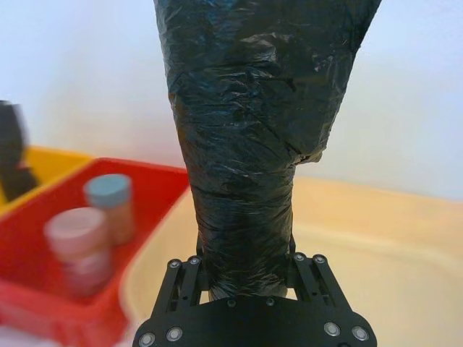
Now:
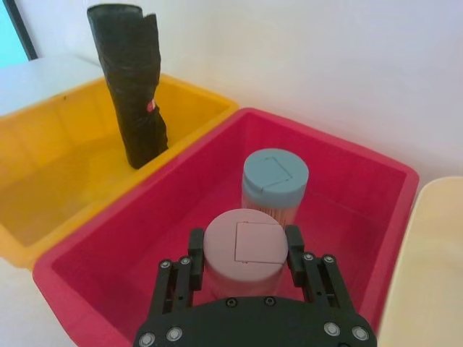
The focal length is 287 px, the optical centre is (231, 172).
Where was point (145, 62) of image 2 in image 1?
[11, 134]
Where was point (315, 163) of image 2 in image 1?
[149, 184]
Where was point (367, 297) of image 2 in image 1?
[151, 232]
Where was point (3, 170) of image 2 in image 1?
out of view
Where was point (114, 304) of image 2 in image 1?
out of view
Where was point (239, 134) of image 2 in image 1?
[95, 175]
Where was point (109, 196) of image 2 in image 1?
out of view
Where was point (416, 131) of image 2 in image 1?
hidden
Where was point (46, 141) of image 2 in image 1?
out of view
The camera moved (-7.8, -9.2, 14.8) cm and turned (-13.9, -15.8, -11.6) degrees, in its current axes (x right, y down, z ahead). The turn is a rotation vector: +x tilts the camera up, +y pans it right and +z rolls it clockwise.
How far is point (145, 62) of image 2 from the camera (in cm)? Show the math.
In image 1: (11, 134)
Lens distortion: small
Without the rotation = (11, 134) rotated by (13.9, 15.8, 11.6) degrees = (123, 37)
Disparity in y = 37 - 62 = -25 px
Pixels from centre = 37 - 172 = -135 px
Depth = (focal length * move down - pixels from centre * move ahead) / disparity = (287 * (-9.2) - (-135) * 14.8) / (-25) = (-2640.4 - (-1998)) / (-25) = -642.4 / (-25) = 25.7 cm
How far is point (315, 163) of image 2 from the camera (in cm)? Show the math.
In image 1: (149, 184)
Lens distortion: small
Without the rotation = (149, 184) rotated by (13.9, 15.8, 11.6) degrees = (235, 106)
Disparity in x = 235 - 315 = -80 px
Pixels from centre = 235 - 231 = 4 px
Depth = (focal length * move right - pixels from centre * move ahead) / disparity = (287 * (-7.8) - 4 * 14.8) / (-80) = (-2238.6 - 59.2) / (-80) = -2297.8 / (-80) = 28.7 cm
